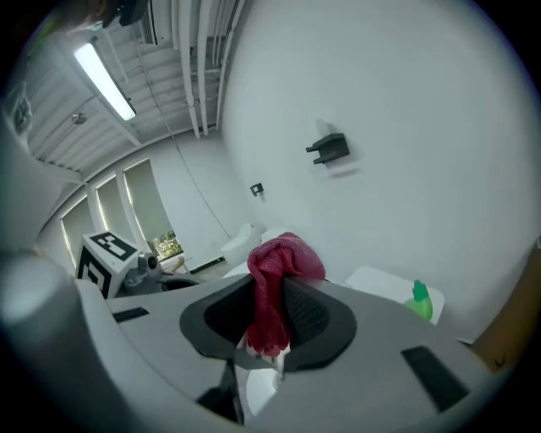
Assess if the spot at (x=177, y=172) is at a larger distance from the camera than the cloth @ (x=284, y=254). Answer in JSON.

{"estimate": true}

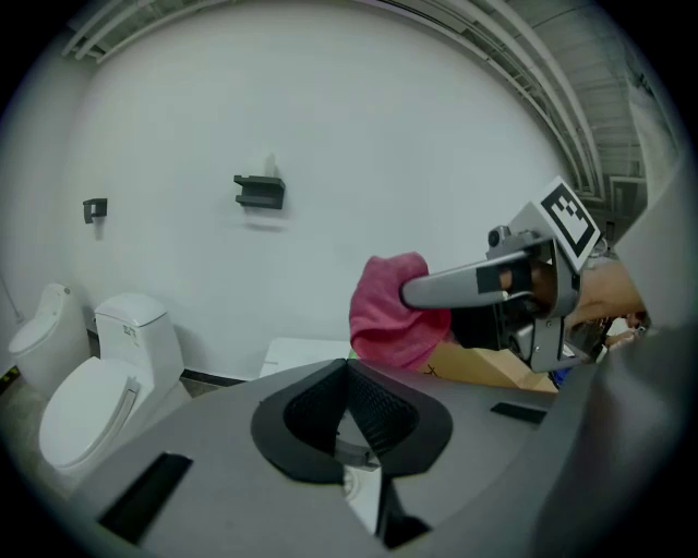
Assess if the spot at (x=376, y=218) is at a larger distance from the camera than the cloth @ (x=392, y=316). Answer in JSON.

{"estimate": true}

